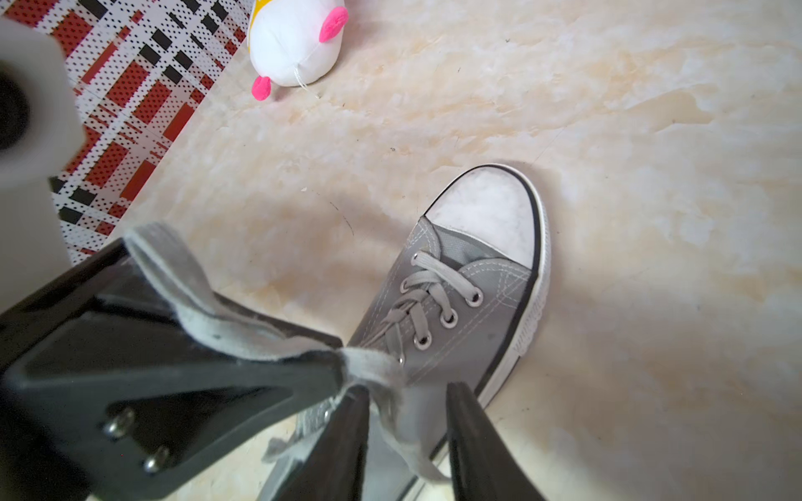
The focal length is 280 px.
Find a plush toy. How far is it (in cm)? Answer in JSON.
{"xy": [296, 28], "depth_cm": 28.8}
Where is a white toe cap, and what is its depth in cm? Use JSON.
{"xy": [483, 207], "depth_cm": 16.6}
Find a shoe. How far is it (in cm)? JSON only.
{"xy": [452, 315], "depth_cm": 14.5}
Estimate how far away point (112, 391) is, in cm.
7.4
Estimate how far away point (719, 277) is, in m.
0.141
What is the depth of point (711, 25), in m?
0.191
